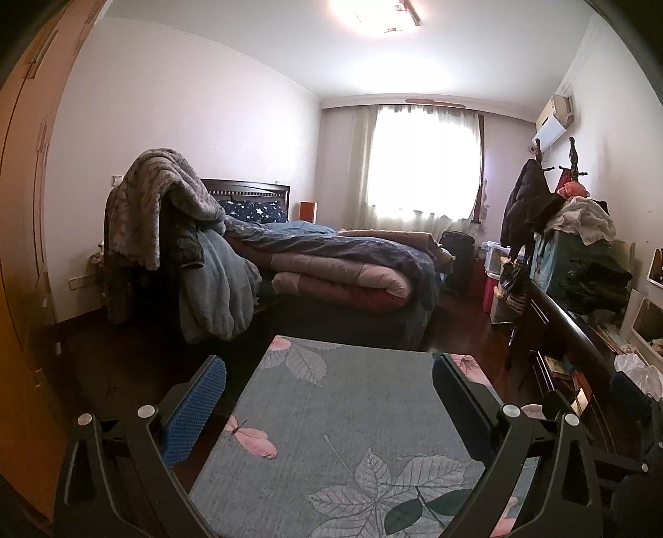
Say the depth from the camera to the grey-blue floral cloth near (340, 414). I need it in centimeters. 42.9 cm
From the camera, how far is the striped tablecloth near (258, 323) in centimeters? I'd need a view that shows the striped tablecloth, and this one doesn't.
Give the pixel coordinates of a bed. (332, 265)
